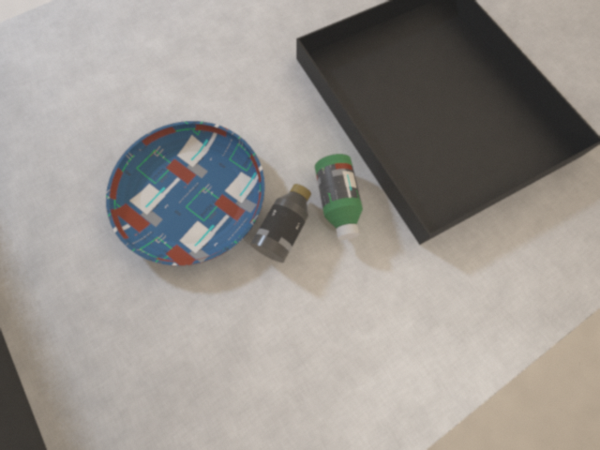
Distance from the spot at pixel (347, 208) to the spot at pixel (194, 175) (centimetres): 24
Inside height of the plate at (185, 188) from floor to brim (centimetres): 3
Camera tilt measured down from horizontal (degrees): 71
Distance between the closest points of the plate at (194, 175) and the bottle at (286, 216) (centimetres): 1
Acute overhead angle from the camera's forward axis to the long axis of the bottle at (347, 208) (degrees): 11
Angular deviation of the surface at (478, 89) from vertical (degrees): 90
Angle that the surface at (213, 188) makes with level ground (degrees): 0
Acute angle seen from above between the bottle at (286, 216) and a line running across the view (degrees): 63
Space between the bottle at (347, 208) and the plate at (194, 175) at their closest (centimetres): 8
